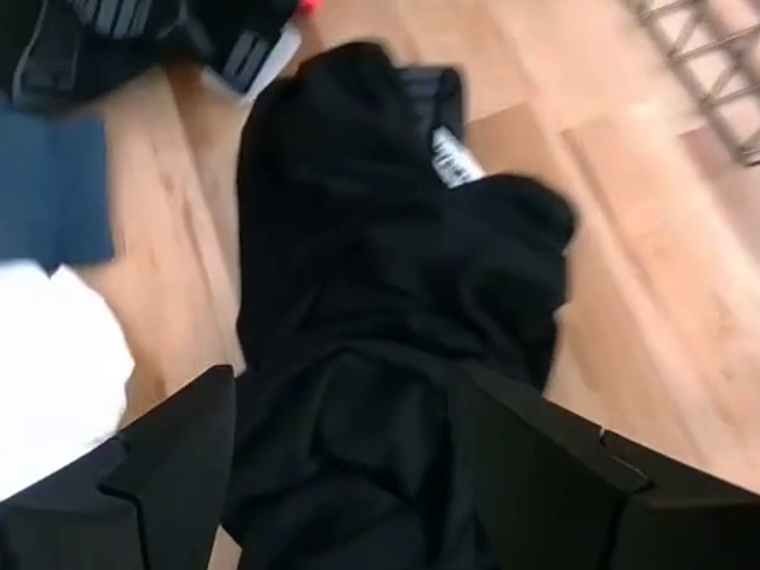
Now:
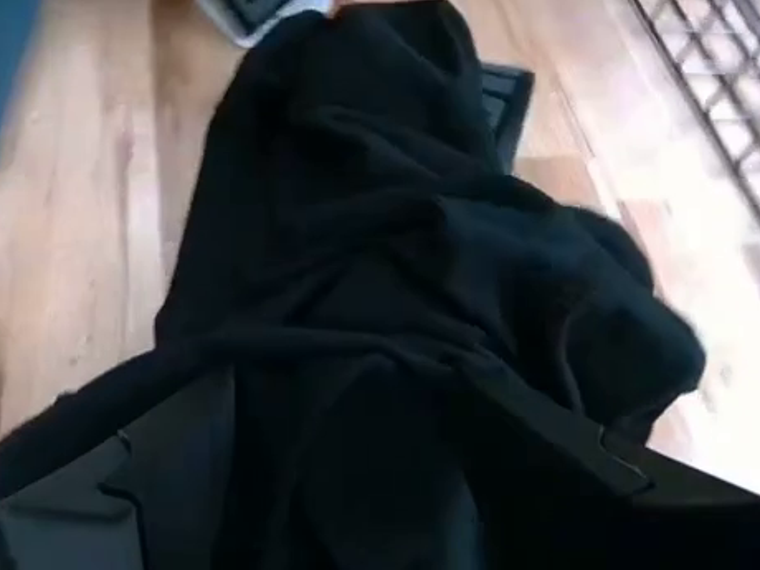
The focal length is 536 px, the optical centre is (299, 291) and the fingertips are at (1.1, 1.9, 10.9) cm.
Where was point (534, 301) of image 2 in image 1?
[444, 277]
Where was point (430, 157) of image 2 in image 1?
[373, 182]
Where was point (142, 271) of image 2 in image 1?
[220, 293]
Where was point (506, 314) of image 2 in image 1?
[427, 286]
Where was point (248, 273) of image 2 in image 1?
[279, 292]
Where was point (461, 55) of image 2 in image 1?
[384, 90]
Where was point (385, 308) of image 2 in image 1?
[356, 305]
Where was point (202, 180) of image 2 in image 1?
[242, 229]
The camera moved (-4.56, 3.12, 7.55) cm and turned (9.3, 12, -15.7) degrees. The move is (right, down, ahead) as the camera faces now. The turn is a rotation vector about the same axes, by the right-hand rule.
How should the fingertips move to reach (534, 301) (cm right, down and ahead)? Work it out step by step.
In image 1: (444, 277)
Lens distortion: small
Corrected for the turn = (444, 277) rotated by (-9.3, -12, 15.7) degrees = (317, 387)
Shift in x = 317 - 534 = -217 px
Pixels from centre = 317 - 299 = 18 px
Depth = (focal length × move right - pixels from centre × move ahead) / shift = (536 × (-4.56) - 18 × 7.55) / (-217) = (-2444.16 - 135.9) / (-217) = -2580.06 / (-217) = 11.9 cm
Right of the camera = (x - centre x) × depth / focal length = (534 - 299) × 11.9 / 536 = 5.2 cm
Down from the camera = (y - centre y) × depth / focal length = (301 - 291) × 11.9 / 536 = 0.2 cm
From the fingertips = (right, down, depth) - fingertips = (5.2, 0.2, 11.9) - (1.1, 1.9, 10.9) = (4.1, -1.7, 1.0) cm
Would the fingertips close on that exact spot? no
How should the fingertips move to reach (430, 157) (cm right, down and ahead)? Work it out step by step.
In image 1: (373, 182)
Lens distortion: small
Corrected for the turn = (373, 182) rotated by (-9.3, -12, 15.7) degrees = (275, 279)
Shift in x = 275 - 430 = -155 px
Pixels from centre = 275 - 299 = -24 px
Depth = (focal length × move right - pixels from centre × move ahead) / shift = (536 × (-4.56) - (-24) × 7.55) / (-155) = (-2444.16 - (-181.2)) / (-155) = -2262.96 / (-155) = 14.6 cm
Right of the camera = (x - centre x) × depth / focal length = (430 - 299) × 14.6 / 536 = 3.6 cm
Down from the camera = (y - centre y) × depth / focal length = (157 - 291) × 14.6 / 536 = -3.6 cm
From the fingertips = (right, down, depth) - fingertips = (3.6, -3.6, 14.6) - (1.1, 1.9, 10.9) = (2.5, -5.5, 3.7) cm
Would the fingertips close on that exact spot? no
